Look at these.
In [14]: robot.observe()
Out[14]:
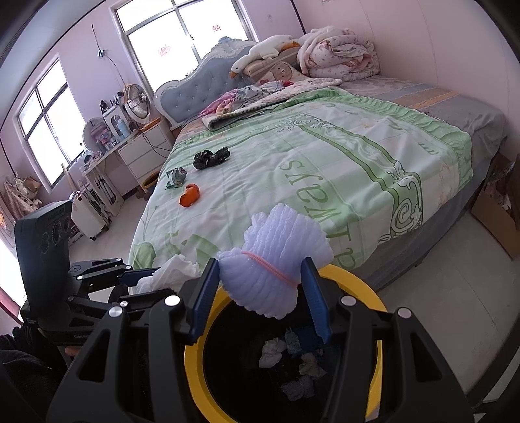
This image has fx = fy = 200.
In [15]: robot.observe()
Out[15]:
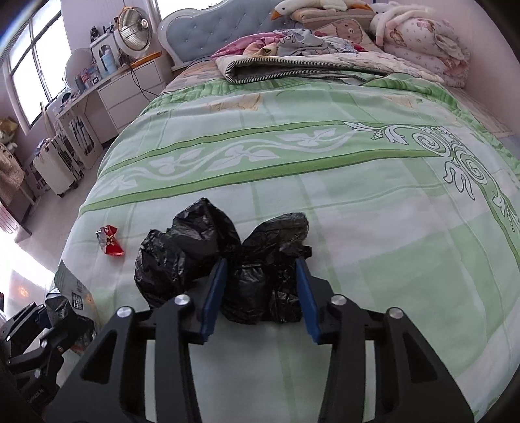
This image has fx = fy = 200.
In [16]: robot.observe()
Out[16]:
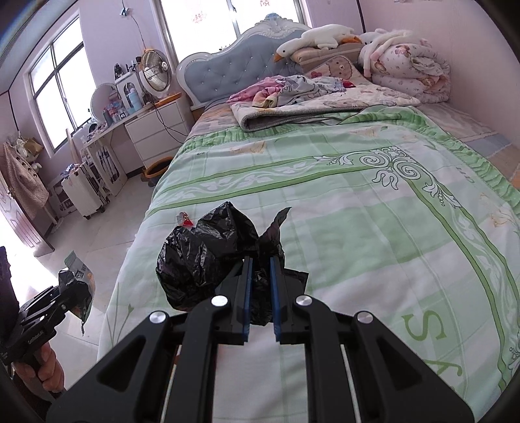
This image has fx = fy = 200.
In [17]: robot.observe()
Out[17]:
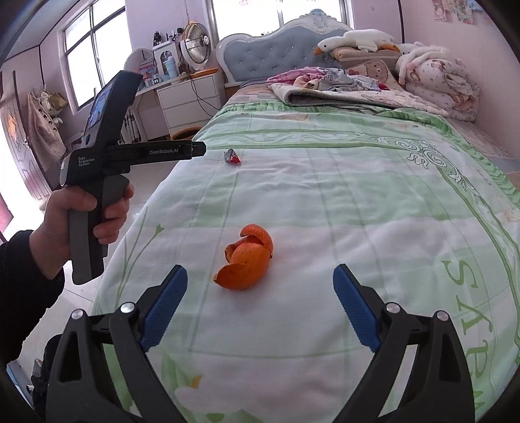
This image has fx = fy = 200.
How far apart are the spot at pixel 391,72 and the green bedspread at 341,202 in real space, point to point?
157.4 centimetres
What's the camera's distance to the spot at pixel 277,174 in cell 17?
32.2 centimetres
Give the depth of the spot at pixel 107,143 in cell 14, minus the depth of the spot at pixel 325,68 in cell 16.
61.1 centimetres
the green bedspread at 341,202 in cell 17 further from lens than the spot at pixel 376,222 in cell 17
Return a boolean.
true
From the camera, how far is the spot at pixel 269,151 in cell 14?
56.5 centimetres
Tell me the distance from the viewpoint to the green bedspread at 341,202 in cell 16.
32.4 centimetres
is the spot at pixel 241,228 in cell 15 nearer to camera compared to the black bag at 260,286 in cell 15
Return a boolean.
false
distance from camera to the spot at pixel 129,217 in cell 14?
198.7 centimetres
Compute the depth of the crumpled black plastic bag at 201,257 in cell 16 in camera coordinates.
11.1 centimetres
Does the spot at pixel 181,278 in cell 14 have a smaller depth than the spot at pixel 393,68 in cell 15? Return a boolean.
true
